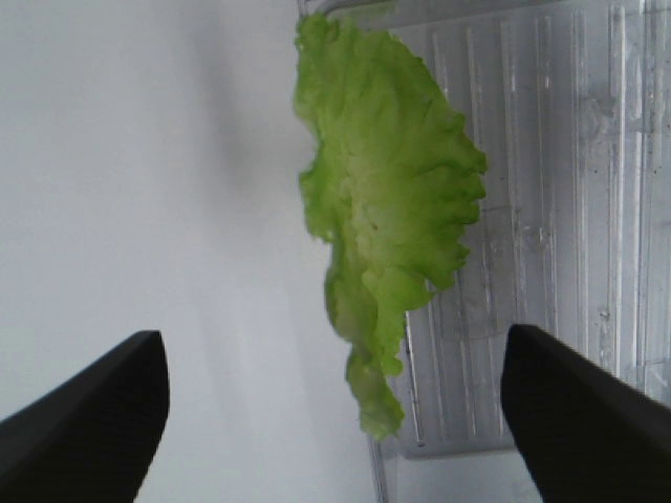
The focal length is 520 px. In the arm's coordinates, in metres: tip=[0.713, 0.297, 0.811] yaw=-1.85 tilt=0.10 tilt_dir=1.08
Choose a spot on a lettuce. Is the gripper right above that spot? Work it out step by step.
Lettuce: pixel (392, 189)
Where the gripper would land: (350, 240)
Error right in the image ≈ 0.014 m
Error up in the image ≈ 0.026 m
Image right, in the arm's axes = (cos(yaw), sin(yaw)) = (cos(-1.85), sin(-1.85)) = (-0.276, -0.961)
Image up, in the arm's axes = (-sin(yaw), cos(yaw)) = (0.961, -0.276)
Move = error right × image right + error up × image up = 0.014 × (-0.276, -0.961) + 0.026 × (0.961, -0.276) = (0.021, -0.021) m
New position = tip + move = (0.713, 0.297) + (0.021, -0.021) = (0.734, 0.276) m
Length of the move = √(0.021² + (-0.021)²) = 0.030 m
Lined up (within 0.02 m)? 0.030 ≥ 0.02, so no
